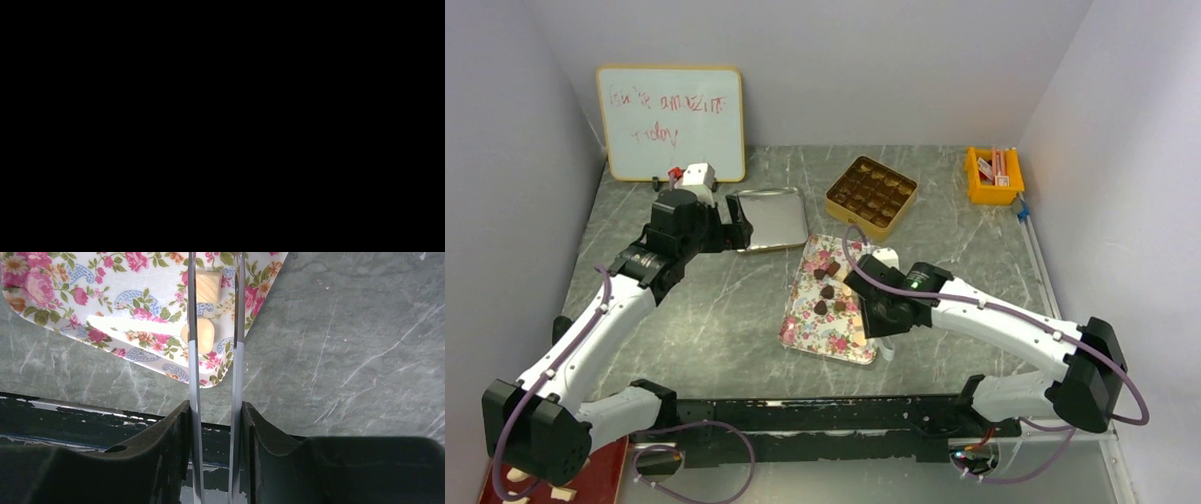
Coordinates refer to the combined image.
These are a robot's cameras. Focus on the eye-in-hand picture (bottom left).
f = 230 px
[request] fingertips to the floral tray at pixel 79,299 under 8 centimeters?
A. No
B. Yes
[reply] A.
